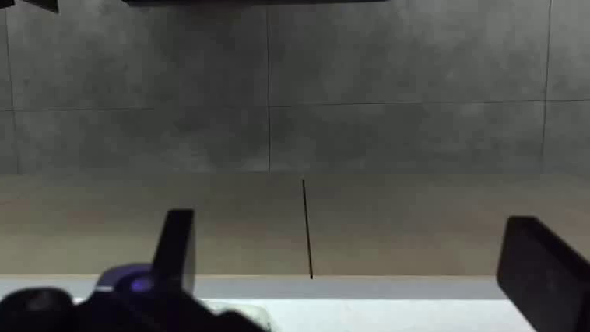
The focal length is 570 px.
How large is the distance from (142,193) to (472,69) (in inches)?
29.93

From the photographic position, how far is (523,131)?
1.30 meters

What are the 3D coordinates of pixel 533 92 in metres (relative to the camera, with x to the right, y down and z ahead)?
(0.511, -0.159, 1.284)

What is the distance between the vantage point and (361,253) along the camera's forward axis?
0.59 m

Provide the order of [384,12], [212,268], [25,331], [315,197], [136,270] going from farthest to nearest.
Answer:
[384,12] → [315,197] → [212,268] → [136,270] → [25,331]

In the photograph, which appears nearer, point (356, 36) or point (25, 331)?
point (25, 331)

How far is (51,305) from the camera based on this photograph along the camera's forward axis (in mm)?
103

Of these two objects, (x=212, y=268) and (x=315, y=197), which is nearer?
(x=212, y=268)

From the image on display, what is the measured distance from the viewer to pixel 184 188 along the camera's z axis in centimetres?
101.0

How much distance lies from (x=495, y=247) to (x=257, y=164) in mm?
758

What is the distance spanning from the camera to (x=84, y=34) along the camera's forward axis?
4.153ft

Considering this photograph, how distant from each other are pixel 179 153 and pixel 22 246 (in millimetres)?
697

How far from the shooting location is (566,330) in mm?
136

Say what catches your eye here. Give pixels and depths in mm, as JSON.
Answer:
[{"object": "floor", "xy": [148, 59], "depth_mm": 1274}]

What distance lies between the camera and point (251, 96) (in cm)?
128.4

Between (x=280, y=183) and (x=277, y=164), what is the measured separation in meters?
0.27

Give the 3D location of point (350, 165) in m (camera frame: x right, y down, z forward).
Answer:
(0.124, -0.002, 1.307)

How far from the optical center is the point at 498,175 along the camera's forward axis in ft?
3.69
